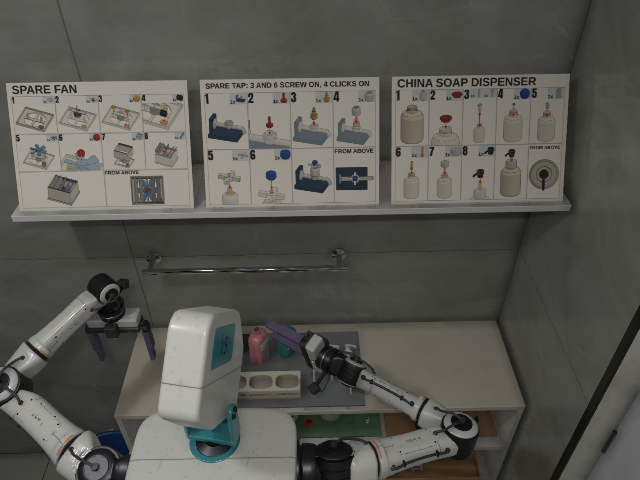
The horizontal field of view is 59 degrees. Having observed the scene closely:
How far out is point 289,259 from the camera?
1.772 m

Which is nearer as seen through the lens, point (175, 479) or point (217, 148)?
point (175, 479)

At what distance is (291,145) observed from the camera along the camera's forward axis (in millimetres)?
1352

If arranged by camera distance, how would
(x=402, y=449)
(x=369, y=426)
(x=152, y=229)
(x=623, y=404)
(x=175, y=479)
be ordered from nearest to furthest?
1. (x=175, y=479)
2. (x=402, y=449)
3. (x=623, y=404)
4. (x=152, y=229)
5. (x=369, y=426)

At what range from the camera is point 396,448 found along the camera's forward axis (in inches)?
47.73

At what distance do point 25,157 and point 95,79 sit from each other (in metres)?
0.250

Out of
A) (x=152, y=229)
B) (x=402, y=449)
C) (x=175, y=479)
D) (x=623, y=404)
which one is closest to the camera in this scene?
(x=175, y=479)

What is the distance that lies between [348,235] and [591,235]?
26.65 inches

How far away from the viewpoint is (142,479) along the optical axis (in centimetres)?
108.3

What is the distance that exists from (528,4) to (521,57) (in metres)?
0.125

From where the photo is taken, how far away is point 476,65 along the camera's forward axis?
1.377 meters

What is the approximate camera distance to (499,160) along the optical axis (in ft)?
4.483

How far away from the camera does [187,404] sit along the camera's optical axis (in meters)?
0.912

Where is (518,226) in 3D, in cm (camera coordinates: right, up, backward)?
(59.8, 4.1, -170.7)

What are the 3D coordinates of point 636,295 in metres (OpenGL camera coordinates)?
(0.631, -0.111, -1.130)

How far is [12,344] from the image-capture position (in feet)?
6.567

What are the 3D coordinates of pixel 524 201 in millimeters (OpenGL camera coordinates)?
(502, 94, -1389)

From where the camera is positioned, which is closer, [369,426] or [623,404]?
[623,404]

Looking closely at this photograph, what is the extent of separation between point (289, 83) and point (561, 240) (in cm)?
80.0

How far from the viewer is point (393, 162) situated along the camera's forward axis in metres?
1.363

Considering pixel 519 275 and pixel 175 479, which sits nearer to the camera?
pixel 175 479

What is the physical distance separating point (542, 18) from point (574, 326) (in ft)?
2.431

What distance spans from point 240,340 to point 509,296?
3.531ft
